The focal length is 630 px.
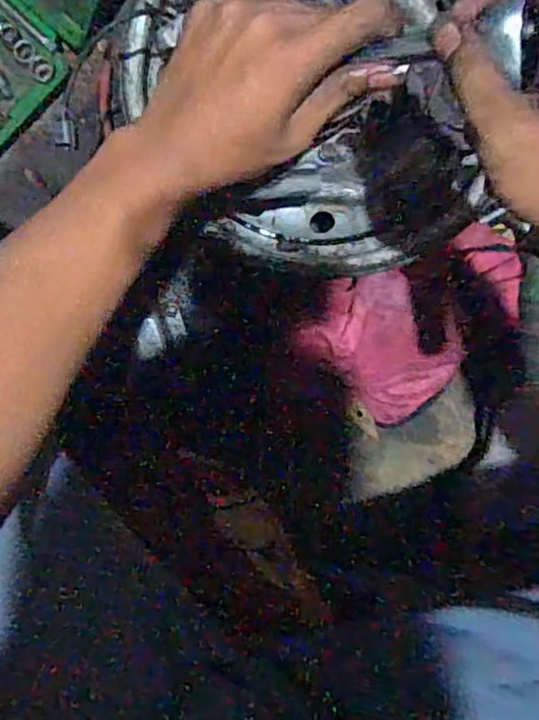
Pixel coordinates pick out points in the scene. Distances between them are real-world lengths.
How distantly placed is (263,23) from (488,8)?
10.1cm

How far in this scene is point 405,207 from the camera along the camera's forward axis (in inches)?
22.71

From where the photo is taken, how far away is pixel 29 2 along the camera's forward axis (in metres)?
0.62

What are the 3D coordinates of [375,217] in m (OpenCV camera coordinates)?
(0.093, -0.132, 0.579)

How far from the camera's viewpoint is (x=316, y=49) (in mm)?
299

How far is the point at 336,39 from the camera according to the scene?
300 millimetres

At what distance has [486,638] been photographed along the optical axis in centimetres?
38.2

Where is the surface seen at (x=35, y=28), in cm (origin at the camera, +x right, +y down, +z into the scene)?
(-24.9, -35.5, 62.1)

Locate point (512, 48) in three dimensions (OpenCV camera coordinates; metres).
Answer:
(0.104, -0.136, 0.281)

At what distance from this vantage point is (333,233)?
1.904 feet

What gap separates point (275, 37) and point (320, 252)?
0.986ft

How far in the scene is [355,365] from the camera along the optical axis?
0.61 m

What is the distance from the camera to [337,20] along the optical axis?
294 mm

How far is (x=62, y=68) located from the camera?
2.106 feet
